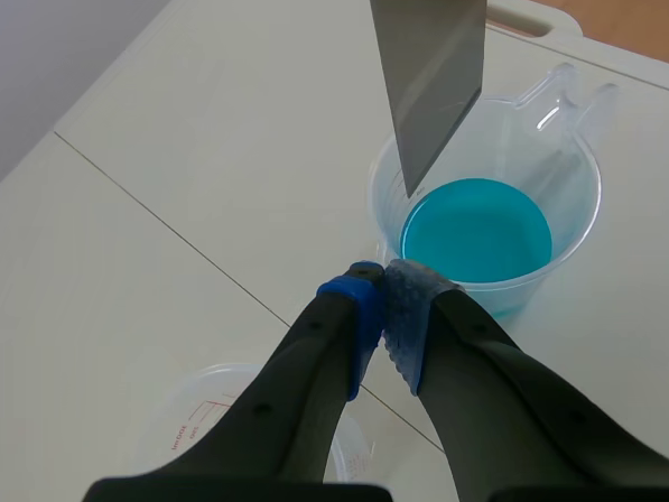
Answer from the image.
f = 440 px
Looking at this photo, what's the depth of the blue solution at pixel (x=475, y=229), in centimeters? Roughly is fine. That's 25 centimeters.
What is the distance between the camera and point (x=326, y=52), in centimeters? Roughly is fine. Roughly 35 centimeters.
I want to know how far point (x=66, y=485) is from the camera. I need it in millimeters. Depth: 274 millimeters.
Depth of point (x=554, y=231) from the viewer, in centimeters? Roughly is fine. It's about 22 centimeters away.
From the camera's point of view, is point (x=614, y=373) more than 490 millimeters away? No.
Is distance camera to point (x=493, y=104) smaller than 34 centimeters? Yes.
